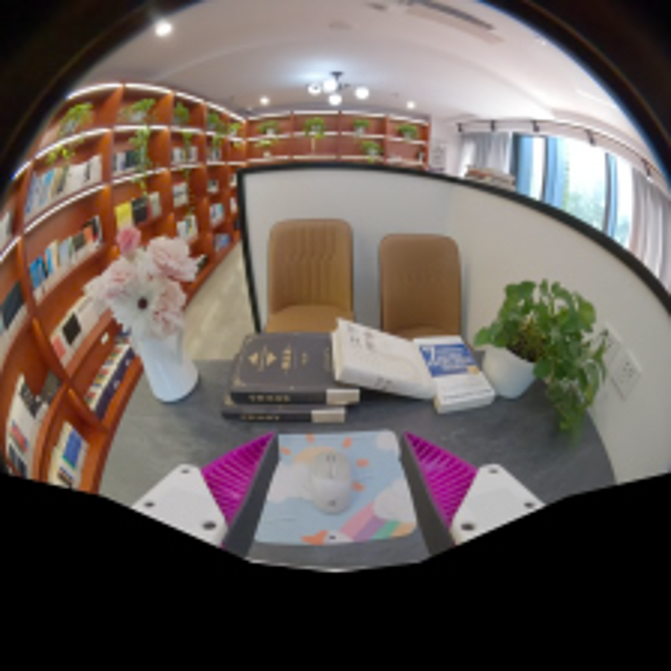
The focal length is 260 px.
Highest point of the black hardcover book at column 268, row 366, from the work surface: 69 millimeters.
